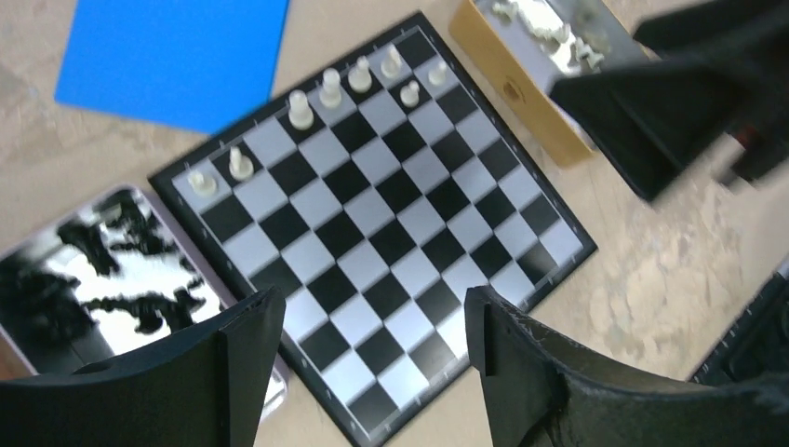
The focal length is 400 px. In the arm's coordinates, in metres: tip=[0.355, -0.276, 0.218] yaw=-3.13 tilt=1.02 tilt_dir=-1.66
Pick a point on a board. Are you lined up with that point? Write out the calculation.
Board: at (398, 209)
Spot straight below the gripper: (350, 298)
Error right in the picture ≈ 0.039 m
Error up in the picture ≈ 0.076 m
Picture right, in the arm's axes = (cos(yaw), sin(yaw)) = (cos(-3.13), sin(-3.13)) = (-1.000, -0.012)
Picture up, in the arm's axes = (-sin(yaw), cos(yaw)) = (0.012, -1.000)
Move = error right · picture right + error up · picture up = 0.039 · (-1.000, -0.012) + 0.076 · (0.012, -1.000) = (-0.038, -0.076) m
New position = tip + move = (0.355, -0.276) + (-0.038, -0.076) = (0.317, -0.352) m
Distance to move = √((-0.038)² + (-0.076)²) = 0.085 m
Lined up (within 0.02 m)? 0.085 ≥ 0.02, so no
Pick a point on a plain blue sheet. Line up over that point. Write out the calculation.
Plain blue sheet: at (171, 60)
Spot straight below the gripper: (350, 298)
Error right in the picture ≈ -0.156 m
Error up in the picture ≈ 0.196 m
Picture right, in the arm's axes = (cos(yaw), sin(yaw)) = (cos(-3.13), sin(-3.13)) = (-1.000, -0.012)
Picture up, in the arm's axes = (-sin(yaw), cos(yaw)) = (0.012, -1.000)
Move = error right · picture right + error up · picture up = -0.156 · (-1.000, -0.012) + 0.196 · (0.012, -1.000) = (0.158, -0.194) m
New position = tip + move = (0.355, -0.276) + (0.158, -0.194) = (0.513, -0.470) m
Distance to move = √(0.158² + (-0.194)²) = 0.250 m
Lined up before the move (within 0.02 m)? 0.250 ≥ 0.02, so no
